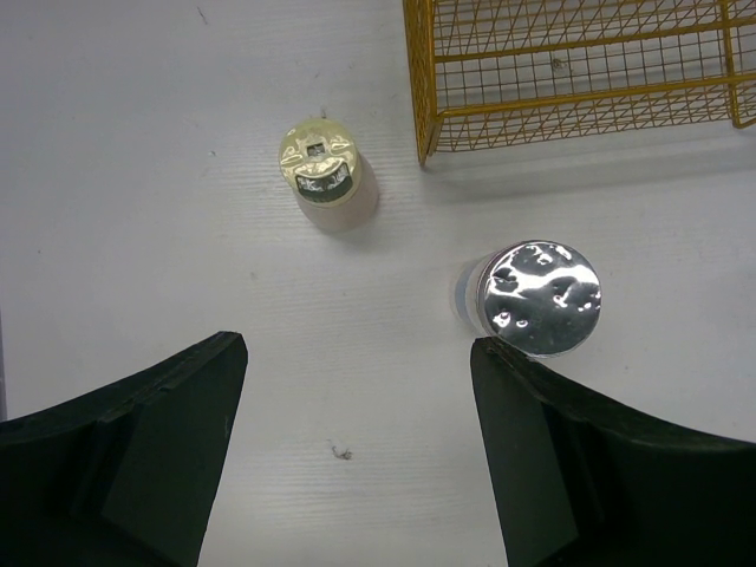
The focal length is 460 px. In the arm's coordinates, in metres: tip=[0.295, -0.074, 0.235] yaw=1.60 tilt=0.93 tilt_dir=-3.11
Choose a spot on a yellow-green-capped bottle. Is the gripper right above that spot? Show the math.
Yellow-green-capped bottle: at (321, 165)
Spot straight below the gripper: (371, 326)
Error right in the image ≈ -0.027 m
Error up in the image ≈ 0.096 m
Image right, in the arm's axes = (cos(yaw), sin(yaw)) = (cos(1.60), sin(1.60)) = (-0.029, 1.000)
Image up, in the arm's axes = (-sin(yaw), cos(yaw)) = (-1.000, -0.029)
Move = error right × image right + error up × image up = -0.027 × (-0.029, 1.000) + 0.096 × (-1.000, -0.029) = (-0.095, -0.030) m
Goal = tip + move = (0.295, -0.074) + (-0.095, -0.030) = (0.200, -0.104) m
Length of the move = √((-0.095)² + (-0.030)²) = 0.100 m
Lined up (within 0.02 m)? 0.100 ≥ 0.02, so no
